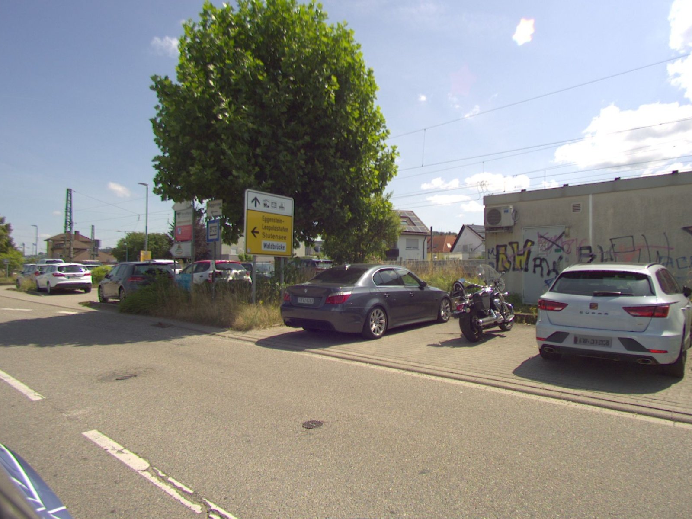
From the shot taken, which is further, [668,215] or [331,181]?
[331,181]

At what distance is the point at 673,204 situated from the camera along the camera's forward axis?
9.96m

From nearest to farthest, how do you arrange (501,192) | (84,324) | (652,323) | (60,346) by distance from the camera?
(652,323), (60,346), (84,324), (501,192)

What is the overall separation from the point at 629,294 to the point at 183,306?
1033 centimetres

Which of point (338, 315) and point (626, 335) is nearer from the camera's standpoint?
point (626, 335)

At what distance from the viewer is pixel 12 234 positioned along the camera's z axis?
195 ft

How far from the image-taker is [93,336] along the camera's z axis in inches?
367

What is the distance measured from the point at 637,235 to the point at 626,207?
74 centimetres

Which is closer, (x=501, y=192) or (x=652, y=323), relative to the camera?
(x=652, y=323)

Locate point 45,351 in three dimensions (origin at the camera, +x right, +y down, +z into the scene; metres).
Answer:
(-5.20, 1.55, 7.71)

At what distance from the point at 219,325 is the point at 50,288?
16.0 m

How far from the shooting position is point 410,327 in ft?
31.4

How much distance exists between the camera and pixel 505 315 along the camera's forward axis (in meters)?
8.63

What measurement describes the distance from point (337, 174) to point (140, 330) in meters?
6.12

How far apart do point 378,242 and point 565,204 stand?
8.78 m

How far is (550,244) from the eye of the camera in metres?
11.9

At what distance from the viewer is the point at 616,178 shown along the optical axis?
1073cm

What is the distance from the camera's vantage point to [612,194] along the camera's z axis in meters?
10.9

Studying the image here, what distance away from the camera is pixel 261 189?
12.2 meters

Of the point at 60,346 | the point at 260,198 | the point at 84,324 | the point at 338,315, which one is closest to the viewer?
the point at 338,315

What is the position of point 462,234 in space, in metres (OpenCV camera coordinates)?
(19.06, -4.02, 69.68)

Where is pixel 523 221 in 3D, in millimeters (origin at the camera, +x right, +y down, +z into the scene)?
(5241, -1099, 12469)

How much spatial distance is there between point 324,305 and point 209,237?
17.0ft
